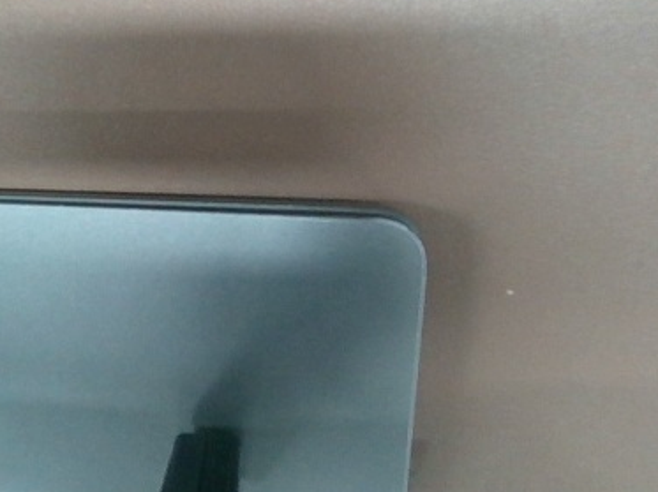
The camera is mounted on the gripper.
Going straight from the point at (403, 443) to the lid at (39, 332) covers 9 cm.
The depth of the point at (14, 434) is 17 cm.
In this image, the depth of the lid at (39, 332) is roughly 16 cm.
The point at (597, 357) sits 17 cm from the camera.
